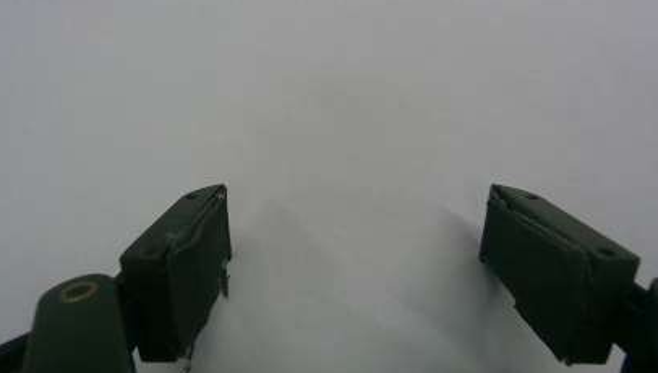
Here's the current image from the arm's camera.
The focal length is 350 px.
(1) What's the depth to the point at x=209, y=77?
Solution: 14.2 cm
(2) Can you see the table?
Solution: yes
